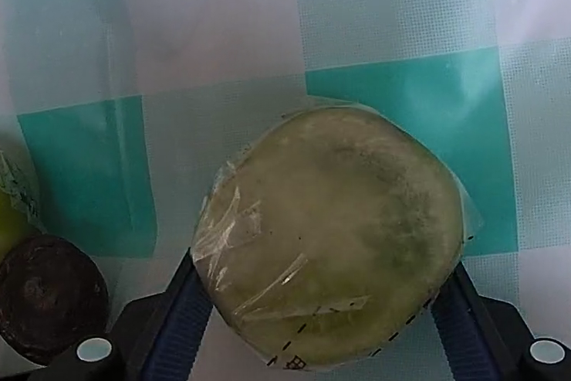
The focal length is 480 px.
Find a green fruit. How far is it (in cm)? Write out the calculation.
Pixel: (332, 233)
Endpoints: (236, 331), (419, 143)
Size in the image = √((419 − 236)² + (331 − 143)²) = 262 px
Physical size ≈ 5.8 cm
Distance = focal length × physical size / size in the image = 480 × 5.8 / 262 = 10.6 cm
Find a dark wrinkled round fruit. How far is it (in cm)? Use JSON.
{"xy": [48, 292], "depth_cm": 12.0}
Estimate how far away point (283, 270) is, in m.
0.096
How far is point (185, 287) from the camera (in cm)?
9.6
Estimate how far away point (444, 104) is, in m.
0.128
